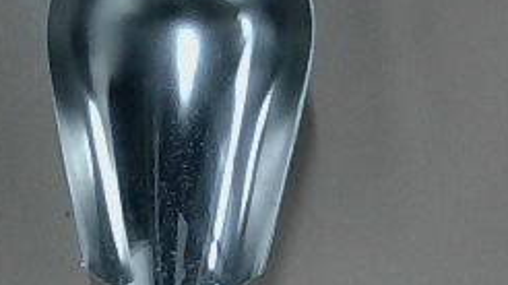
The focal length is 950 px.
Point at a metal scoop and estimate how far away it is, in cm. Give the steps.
Location: (184, 172)
Edges: (46, 40), (312, 40)
Size in pixels = 312 - 46 = 266 px
True size: about 9.5 cm
Distance from the camera = focal length * true size / size in pixels = 950 * 9.5 / 266 = 33.9 cm
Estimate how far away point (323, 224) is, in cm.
37.7
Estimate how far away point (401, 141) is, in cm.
37.7
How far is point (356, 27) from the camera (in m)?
0.38
